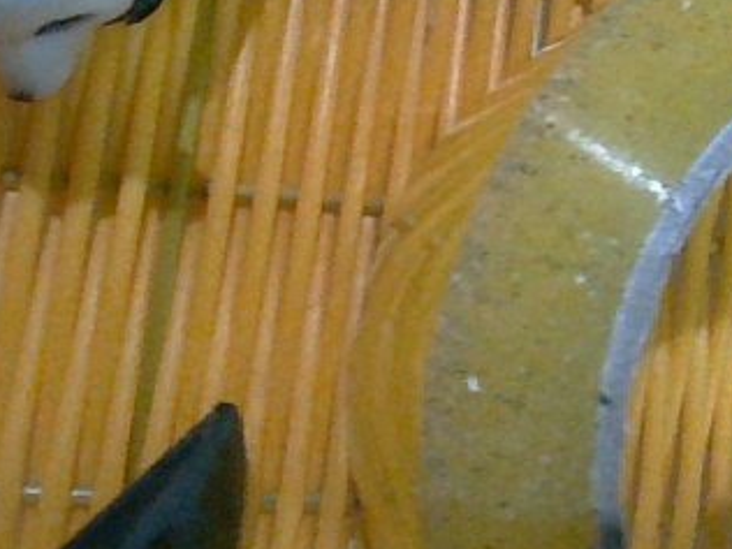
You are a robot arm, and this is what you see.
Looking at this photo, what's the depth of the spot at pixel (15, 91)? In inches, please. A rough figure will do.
4 in
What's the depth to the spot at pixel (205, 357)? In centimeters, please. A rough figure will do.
12 cm
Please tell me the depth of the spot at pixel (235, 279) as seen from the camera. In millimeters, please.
125 mm
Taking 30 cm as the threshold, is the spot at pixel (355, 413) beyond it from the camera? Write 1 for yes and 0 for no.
0
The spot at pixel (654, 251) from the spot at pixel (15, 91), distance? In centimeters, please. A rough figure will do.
7 cm
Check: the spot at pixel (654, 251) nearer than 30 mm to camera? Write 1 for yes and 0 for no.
0
